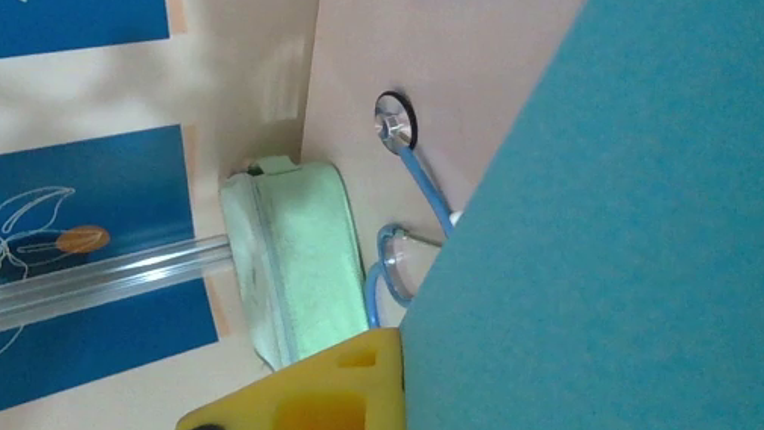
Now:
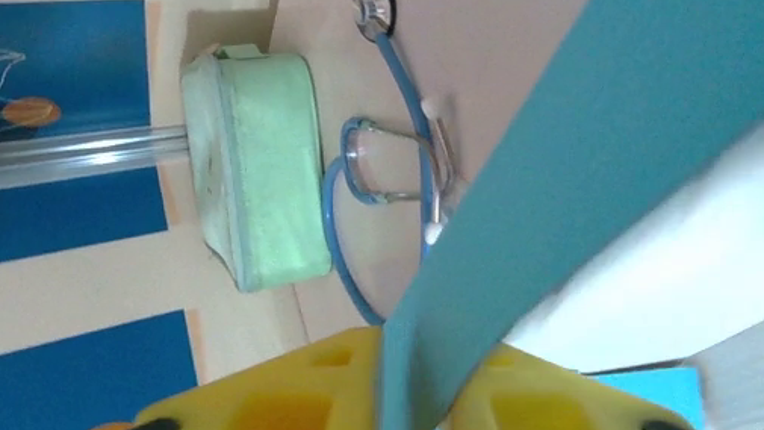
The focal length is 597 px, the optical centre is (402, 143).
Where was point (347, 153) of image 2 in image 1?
[385, 260]
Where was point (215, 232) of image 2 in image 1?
[265, 344]
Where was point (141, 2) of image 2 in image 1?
[177, 127]
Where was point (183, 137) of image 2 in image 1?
[226, 246]
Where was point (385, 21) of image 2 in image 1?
[406, 135]
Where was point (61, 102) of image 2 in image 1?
[109, 227]
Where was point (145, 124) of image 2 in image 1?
[190, 238]
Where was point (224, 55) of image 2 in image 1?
[259, 170]
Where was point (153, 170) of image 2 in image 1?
[200, 281]
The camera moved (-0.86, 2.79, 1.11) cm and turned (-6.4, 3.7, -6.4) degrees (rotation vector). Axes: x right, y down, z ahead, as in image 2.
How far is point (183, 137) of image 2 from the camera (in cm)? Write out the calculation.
Match in image 1: (226, 246)
Lens distortion: small
Without the rotation = (226, 246) rotated by (6.4, -3.7, 6.4) degrees = (179, 157)
Shift in y = 157 - 137 = 20 px
Pixels from centre = 157 - 143 = 14 px
Depth = (focal length * move down - pixels from centre * move ahead) / shift = (597 * 2.79 - 14 * 1.11) / 20 = (1665.63 - 15.54) / 20 = 1650.09 / 20 = 82.5 cm
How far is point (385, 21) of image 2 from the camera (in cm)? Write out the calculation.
Match in image 1: (406, 135)
Lens distortion: small
Without the rotation = (406, 135) rotated by (6.4, -3.7, 6.4) degrees = (372, 66)
Shift in y = 66 - 21 = 45 px
Pixels from centre = 66 - 143 = -77 px
Depth = (focal length * move down - pixels from centre * move ahead) / shift = (597 * 2.79 - (-77) * 1.11) / 45 = (1665.63 - (-85.47)) / 45 = 1751.1 / 45 = 38.9 cm
